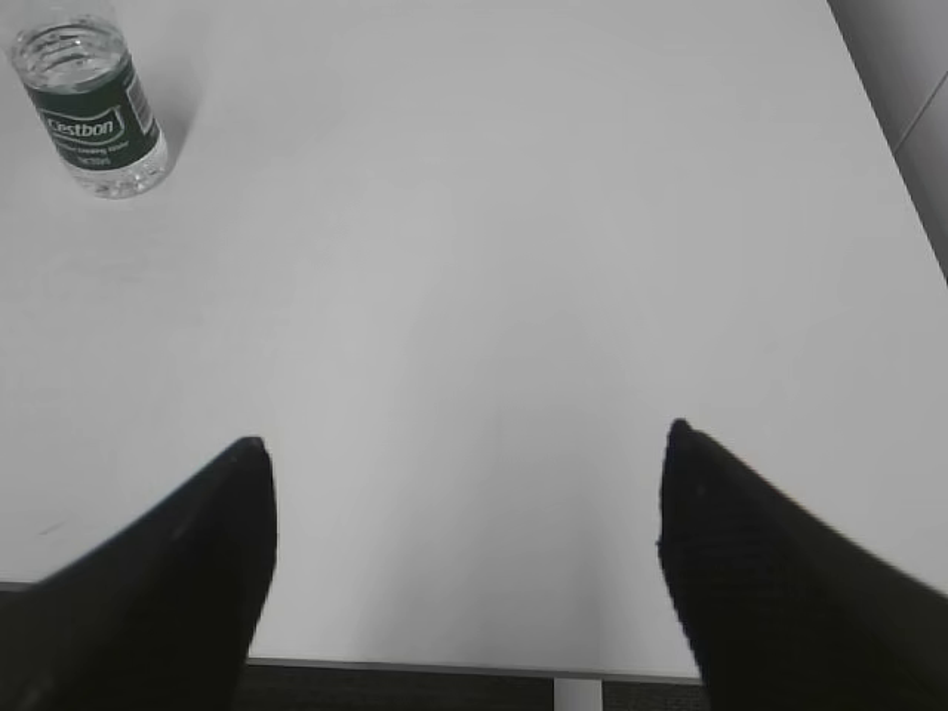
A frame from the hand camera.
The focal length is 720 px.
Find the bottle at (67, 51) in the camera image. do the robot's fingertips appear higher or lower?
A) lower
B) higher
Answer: A
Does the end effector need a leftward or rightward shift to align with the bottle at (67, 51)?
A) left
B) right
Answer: A
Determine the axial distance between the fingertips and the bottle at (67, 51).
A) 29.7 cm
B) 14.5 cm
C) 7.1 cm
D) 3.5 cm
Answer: A
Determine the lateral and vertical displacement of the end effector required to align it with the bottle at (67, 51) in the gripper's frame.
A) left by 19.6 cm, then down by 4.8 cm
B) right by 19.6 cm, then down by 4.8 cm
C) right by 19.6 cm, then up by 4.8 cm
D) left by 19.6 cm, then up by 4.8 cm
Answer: D
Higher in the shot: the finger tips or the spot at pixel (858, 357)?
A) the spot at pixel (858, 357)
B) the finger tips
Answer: A
